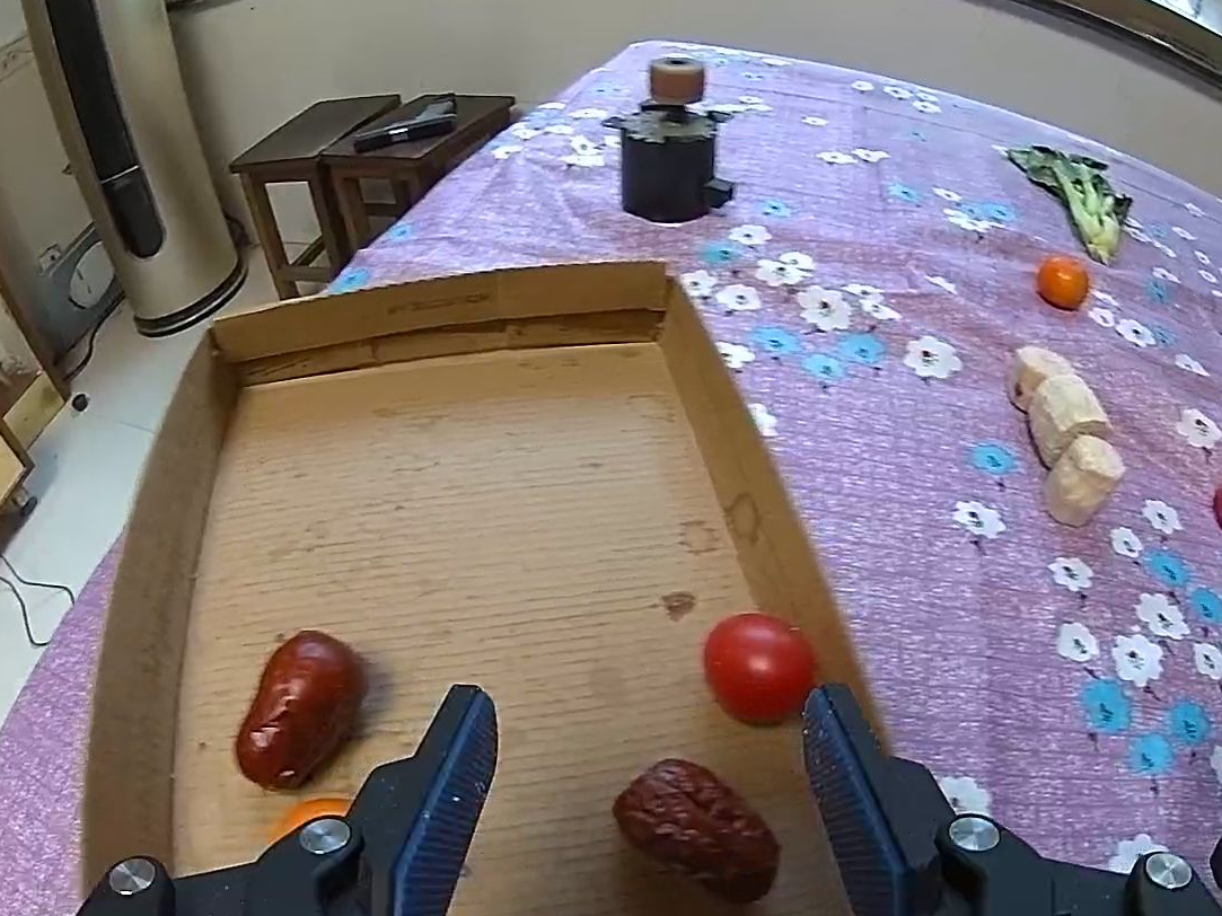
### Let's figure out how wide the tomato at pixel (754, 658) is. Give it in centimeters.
3.0 cm

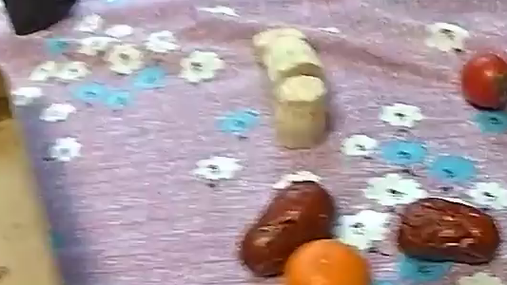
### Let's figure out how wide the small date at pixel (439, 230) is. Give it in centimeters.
2.5 cm

